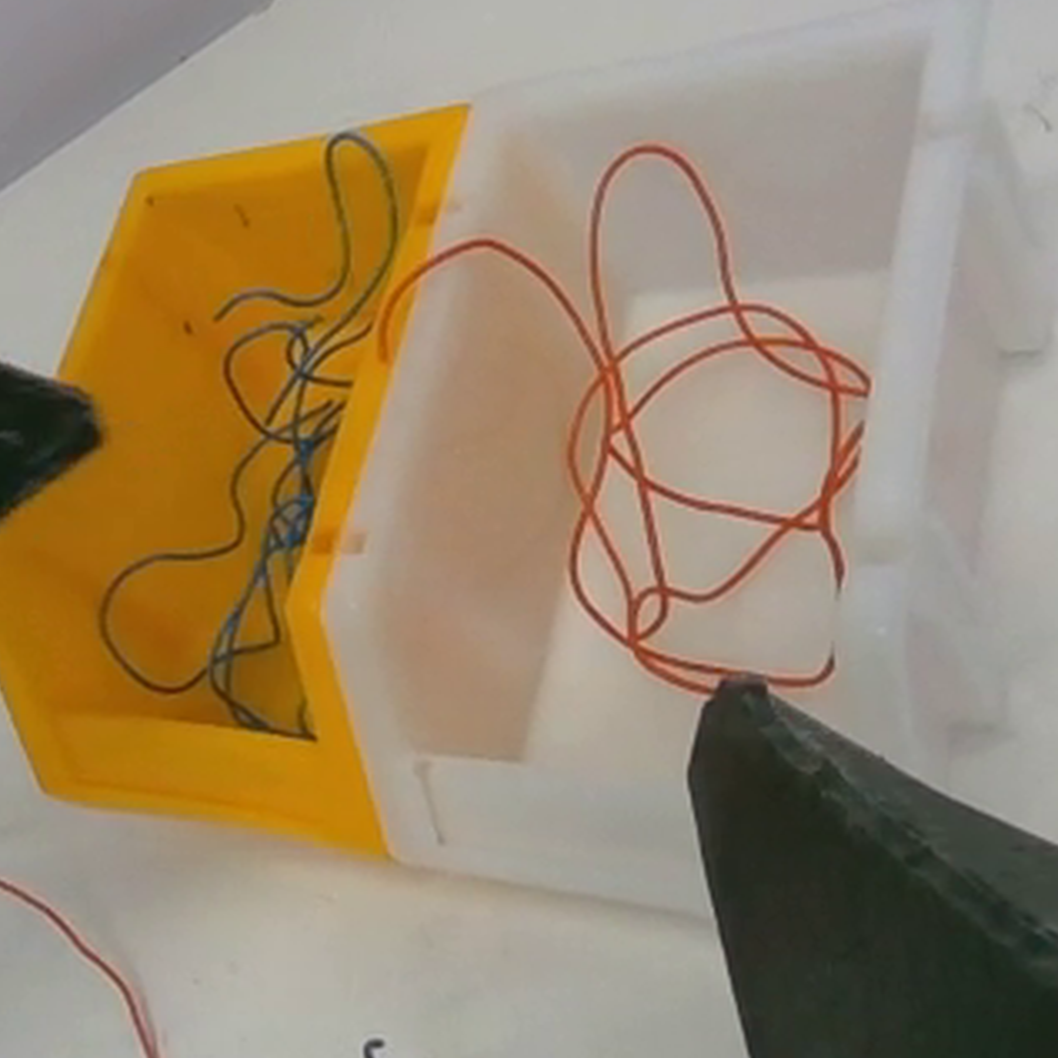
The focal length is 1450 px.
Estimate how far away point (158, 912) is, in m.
0.400
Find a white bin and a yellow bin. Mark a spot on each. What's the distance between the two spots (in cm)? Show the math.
White bin: at (836, 131), depth: about 32.4 cm
Yellow bin: at (228, 231), depth: about 42.7 cm
Offset across the image: about 14.5 cm
Depth offset = 42.7 - 32.4 = 10.3 cm
Straight-line distance = sqrt(offset across the image^2 + depth offset^2) = sqrt(14.5^2 + 10.3^2) = 17.8 cm
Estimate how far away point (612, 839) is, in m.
0.297
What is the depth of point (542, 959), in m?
0.328
